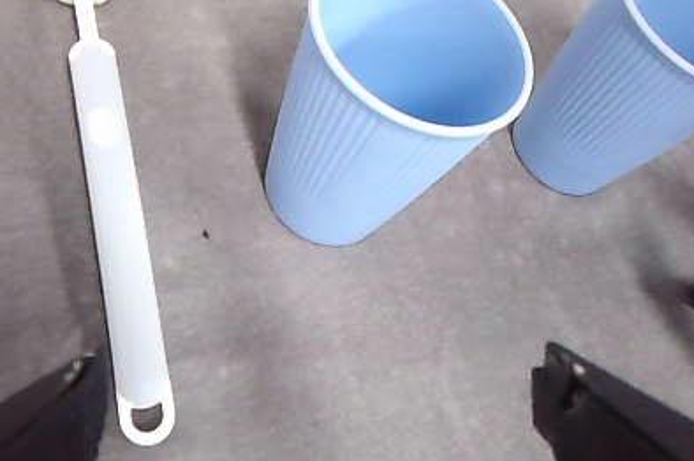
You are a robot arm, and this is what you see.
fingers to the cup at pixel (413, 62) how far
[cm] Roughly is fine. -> 21cm
